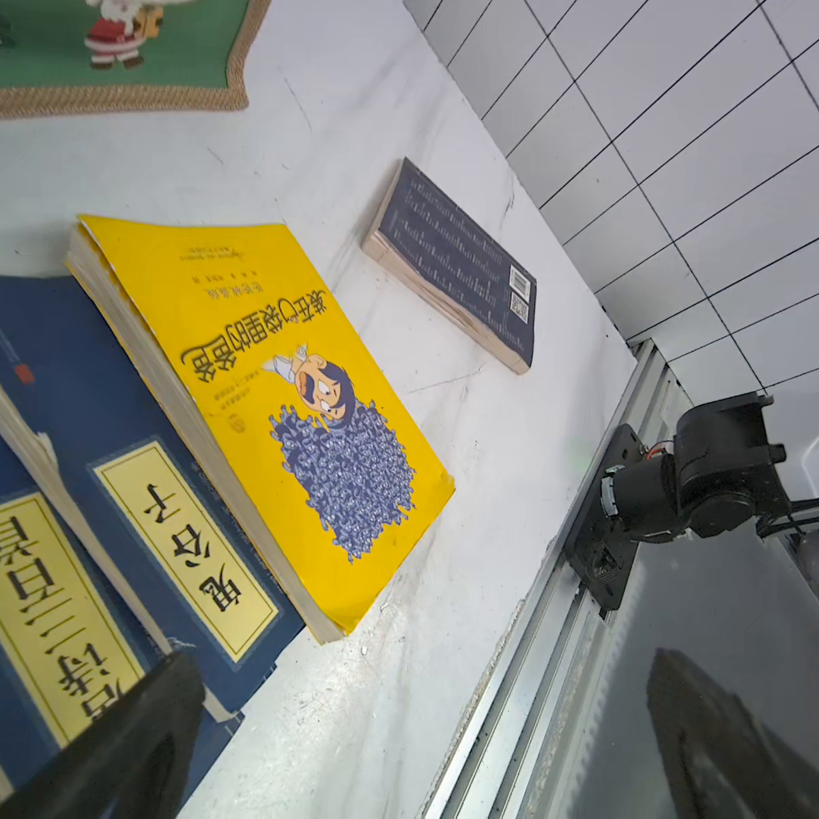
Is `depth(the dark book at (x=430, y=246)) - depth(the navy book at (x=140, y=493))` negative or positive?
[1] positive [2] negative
1
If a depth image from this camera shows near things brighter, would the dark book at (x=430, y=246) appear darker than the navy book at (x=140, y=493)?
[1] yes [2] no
1
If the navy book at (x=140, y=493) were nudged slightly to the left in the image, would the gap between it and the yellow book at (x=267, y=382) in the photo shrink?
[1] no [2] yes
1
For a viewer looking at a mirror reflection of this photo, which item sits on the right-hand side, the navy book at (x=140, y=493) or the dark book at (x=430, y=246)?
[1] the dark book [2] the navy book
2
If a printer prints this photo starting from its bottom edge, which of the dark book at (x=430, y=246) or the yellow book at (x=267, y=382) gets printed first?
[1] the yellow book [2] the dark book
1
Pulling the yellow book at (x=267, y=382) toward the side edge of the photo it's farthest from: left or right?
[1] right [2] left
1
